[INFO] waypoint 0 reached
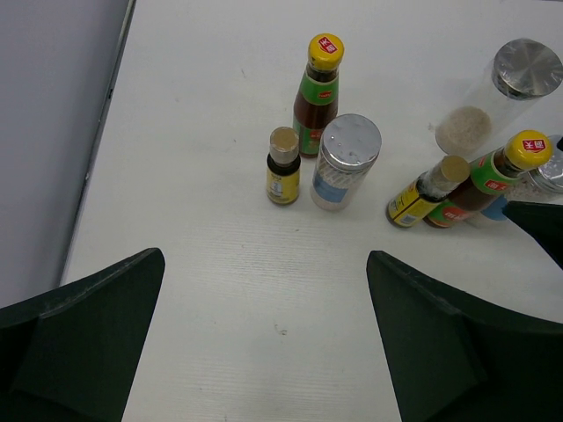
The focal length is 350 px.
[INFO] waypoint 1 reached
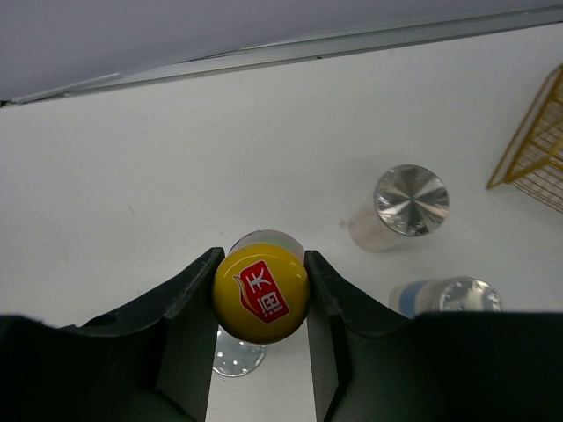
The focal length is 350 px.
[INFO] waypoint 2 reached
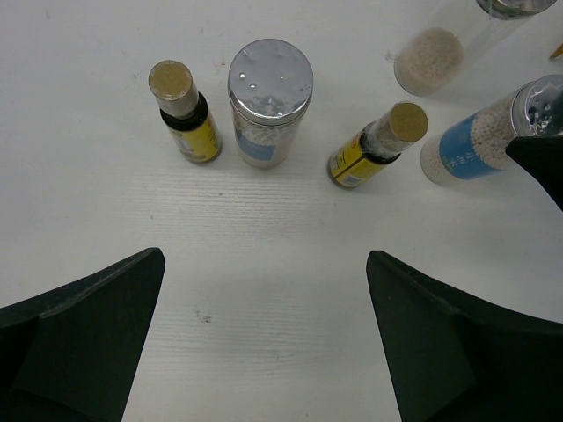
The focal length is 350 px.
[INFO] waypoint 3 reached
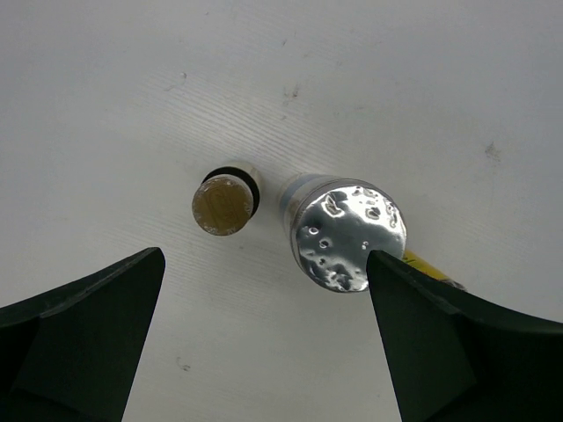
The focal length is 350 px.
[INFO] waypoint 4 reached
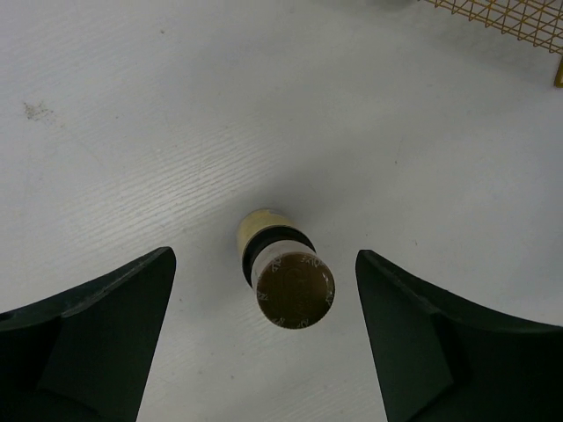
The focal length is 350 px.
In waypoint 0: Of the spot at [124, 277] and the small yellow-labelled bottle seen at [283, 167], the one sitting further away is the small yellow-labelled bottle seen at [283, 167].
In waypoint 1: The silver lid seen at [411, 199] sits 12.3 in from the camera.
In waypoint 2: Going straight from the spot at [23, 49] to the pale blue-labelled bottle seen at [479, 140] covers 17.9 in.
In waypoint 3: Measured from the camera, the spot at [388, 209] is 6.6 in away.
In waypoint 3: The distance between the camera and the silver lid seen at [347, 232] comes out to 6.6 in.
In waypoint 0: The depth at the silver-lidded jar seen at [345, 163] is 12.6 in.
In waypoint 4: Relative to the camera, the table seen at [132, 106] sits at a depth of 9.7 in.
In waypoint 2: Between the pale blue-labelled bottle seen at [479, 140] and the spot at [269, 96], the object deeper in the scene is the pale blue-labelled bottle seen at [479, 140].
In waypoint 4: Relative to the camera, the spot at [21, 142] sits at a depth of 9.5 in.
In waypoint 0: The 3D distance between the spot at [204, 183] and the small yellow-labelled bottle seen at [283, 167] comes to 6.2 in.
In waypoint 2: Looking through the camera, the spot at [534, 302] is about 15.0 in away.
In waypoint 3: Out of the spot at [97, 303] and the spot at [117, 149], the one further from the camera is the spot at [117, 149].
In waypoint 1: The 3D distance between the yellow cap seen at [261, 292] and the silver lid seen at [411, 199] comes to 9.6 in.
